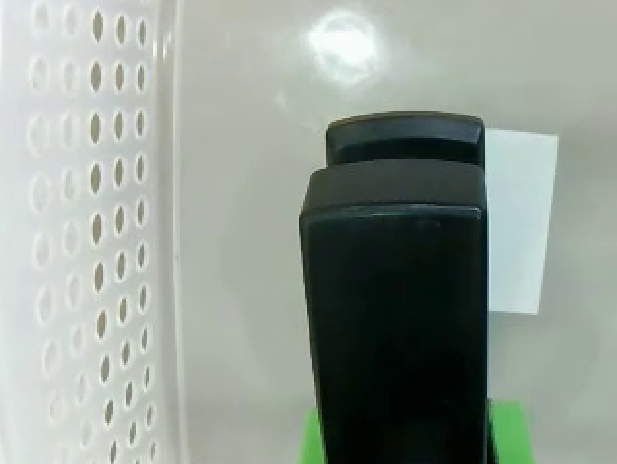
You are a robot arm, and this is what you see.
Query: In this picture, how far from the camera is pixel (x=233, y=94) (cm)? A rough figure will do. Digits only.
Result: 19
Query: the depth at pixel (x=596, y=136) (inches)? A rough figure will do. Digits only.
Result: 7
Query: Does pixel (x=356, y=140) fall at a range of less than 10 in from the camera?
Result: yes
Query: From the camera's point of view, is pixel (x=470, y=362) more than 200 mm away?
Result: no
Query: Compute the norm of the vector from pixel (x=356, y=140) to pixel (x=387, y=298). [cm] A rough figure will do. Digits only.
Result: 5
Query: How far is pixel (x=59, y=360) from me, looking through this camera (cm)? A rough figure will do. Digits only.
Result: 15
